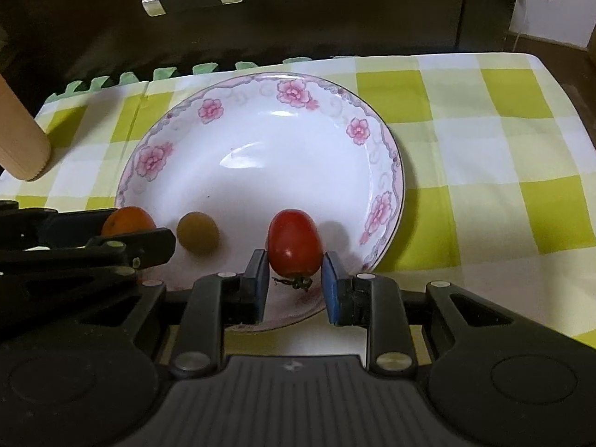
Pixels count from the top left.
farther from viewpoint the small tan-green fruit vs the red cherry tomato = the small tan-green fruit
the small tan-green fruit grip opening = 1 in
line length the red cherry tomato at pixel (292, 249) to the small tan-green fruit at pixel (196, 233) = 3 in
